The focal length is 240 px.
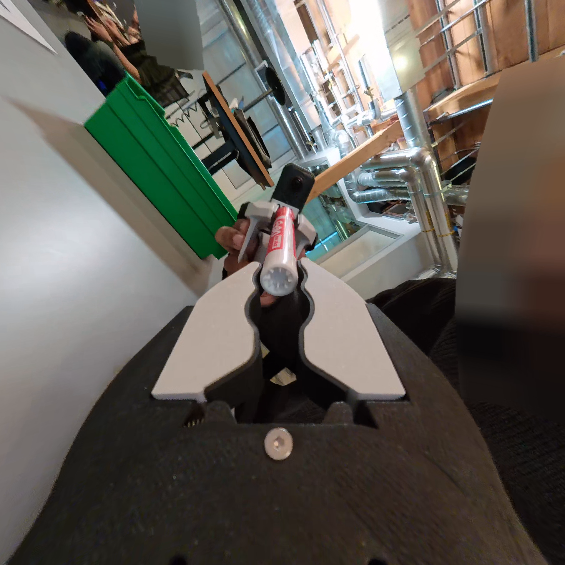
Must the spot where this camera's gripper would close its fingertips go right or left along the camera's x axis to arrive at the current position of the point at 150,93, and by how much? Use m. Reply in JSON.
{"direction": "left", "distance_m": 1.407}

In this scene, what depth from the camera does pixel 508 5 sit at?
6.263 ft

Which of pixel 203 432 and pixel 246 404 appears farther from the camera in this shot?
pixel 246 404

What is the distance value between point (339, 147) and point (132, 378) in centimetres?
455.4

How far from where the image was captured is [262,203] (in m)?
0.207

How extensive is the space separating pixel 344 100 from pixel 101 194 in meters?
5.120

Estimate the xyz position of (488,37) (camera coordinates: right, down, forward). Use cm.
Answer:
(180.4, -215.3, 208.1)

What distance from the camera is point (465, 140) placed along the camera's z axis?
2.782 m

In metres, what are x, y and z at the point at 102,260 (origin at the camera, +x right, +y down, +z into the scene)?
(-0.166, -0.020, 0.219)

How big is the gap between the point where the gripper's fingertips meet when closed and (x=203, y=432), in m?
0.103

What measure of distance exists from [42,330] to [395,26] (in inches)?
122.81

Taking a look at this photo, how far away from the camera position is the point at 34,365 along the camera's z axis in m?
0.125

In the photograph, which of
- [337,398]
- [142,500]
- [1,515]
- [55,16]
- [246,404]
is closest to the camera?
[142,500]

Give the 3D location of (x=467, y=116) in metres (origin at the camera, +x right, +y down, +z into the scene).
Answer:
(2.025, -1.821, 2.599)

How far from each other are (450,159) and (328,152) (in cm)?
198.6

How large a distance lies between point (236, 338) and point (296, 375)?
14.73 inches

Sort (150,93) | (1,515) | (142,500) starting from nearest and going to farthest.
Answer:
(142,500)
(1,515)
(150,93)

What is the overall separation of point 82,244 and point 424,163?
2925 millimetres

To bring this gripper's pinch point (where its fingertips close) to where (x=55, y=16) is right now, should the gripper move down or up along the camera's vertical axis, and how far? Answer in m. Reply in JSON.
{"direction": "up", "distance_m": 2.177}

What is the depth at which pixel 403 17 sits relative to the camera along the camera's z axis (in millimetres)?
2016

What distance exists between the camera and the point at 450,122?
107.21 inches

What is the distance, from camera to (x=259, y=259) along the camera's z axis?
28.7 cm

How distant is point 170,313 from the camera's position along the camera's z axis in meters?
0.266

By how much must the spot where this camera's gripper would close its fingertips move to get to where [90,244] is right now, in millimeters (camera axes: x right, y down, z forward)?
(-175, -26, 73)

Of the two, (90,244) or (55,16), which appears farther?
(55,16)

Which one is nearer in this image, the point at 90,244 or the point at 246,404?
the point at 90,244

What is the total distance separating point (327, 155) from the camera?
4.241 meters
